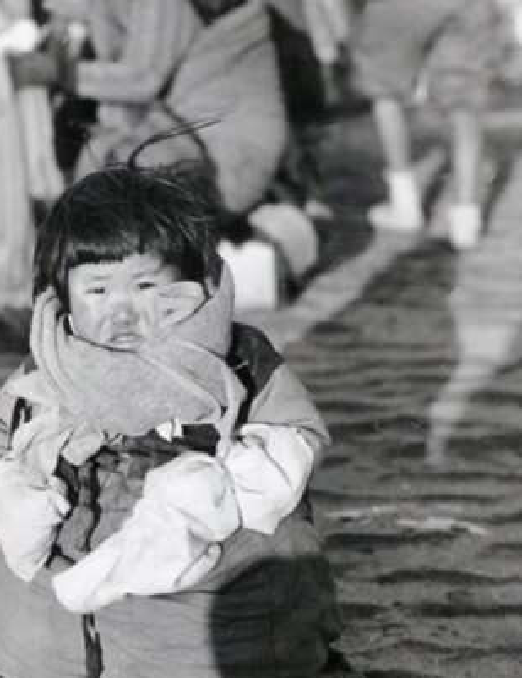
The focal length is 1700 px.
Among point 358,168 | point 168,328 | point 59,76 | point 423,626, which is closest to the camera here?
point 168,328

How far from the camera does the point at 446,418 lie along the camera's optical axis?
5.12 metres

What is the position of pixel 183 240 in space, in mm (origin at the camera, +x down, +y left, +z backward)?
(-175, 139, -3044)

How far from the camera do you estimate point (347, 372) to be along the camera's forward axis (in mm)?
5622

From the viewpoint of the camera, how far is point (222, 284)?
10.0 ft

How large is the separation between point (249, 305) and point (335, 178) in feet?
10.9

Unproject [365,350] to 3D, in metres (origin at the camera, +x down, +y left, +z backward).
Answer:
(0.04, -0.36, -5.89)

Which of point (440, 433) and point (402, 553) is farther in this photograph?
point (440, 433)

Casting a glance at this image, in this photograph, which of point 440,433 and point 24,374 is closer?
point 24,374

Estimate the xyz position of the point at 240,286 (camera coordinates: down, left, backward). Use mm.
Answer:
(-197, 77, -6419)

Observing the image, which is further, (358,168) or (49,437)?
(358,168)

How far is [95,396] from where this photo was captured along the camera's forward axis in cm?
299

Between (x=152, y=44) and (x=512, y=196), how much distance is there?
2.88 metres

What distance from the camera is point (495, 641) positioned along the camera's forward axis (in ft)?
11.6

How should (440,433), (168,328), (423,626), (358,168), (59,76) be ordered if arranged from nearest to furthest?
(168,328), (423,626), (440,433), (59,76), (358,168)

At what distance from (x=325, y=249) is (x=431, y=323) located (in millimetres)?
1467

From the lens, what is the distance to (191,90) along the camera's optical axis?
21.7 ft

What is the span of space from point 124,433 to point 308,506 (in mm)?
425

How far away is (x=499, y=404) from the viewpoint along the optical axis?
5.24 m

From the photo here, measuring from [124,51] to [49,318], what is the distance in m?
3.63

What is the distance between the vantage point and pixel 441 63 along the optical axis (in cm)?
749

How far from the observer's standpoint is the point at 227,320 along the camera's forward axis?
3041 mm

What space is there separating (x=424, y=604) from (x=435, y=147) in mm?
7236
